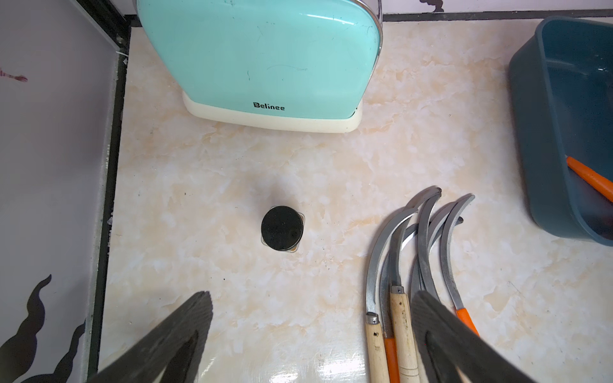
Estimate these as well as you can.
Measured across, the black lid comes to 41 millimeters.
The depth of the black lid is 215 millimeters.
